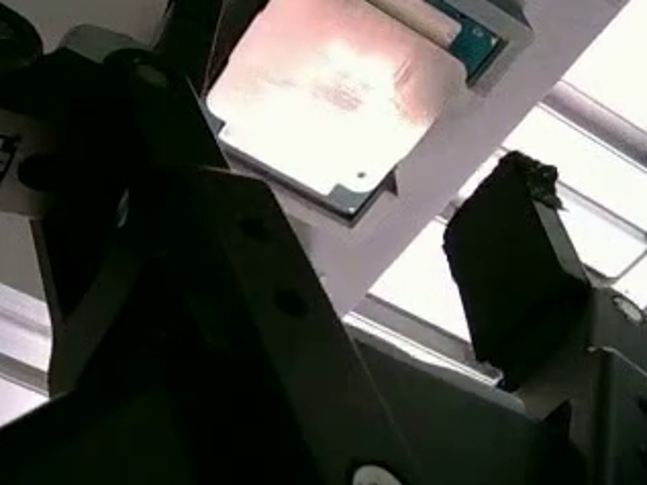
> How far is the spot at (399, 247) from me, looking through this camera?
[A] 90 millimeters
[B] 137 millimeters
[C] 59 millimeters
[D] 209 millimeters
D
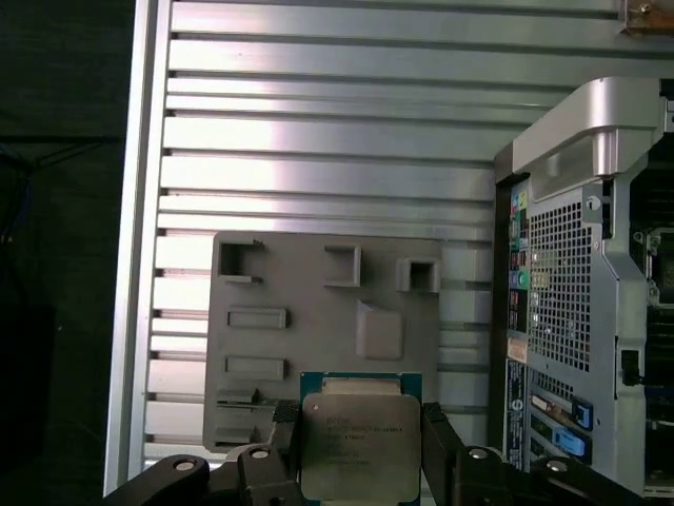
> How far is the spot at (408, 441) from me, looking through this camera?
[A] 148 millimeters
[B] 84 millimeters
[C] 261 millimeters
A
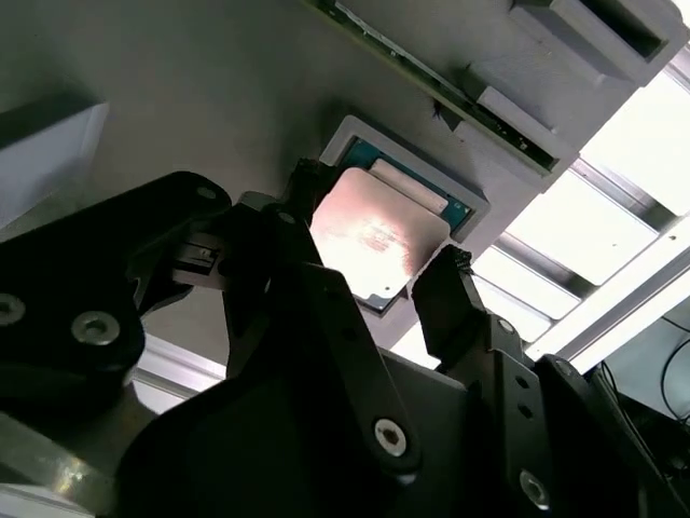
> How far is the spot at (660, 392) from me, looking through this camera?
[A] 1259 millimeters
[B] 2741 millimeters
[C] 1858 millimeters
A
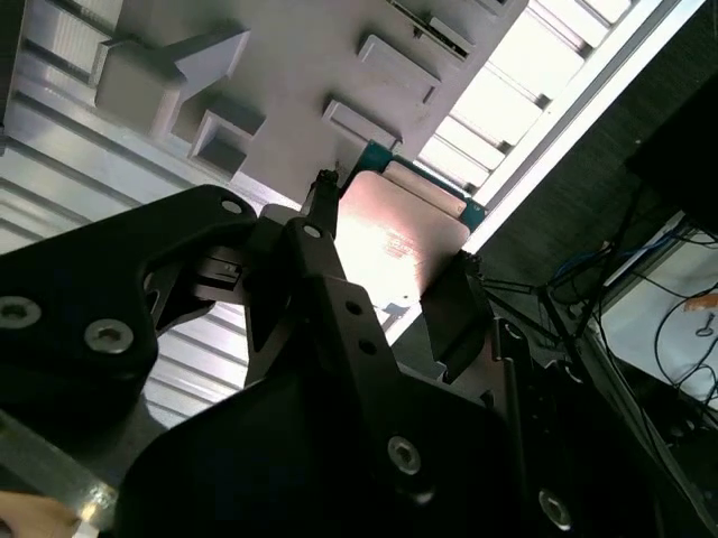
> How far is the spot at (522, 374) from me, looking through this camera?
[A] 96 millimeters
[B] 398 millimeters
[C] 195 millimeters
A
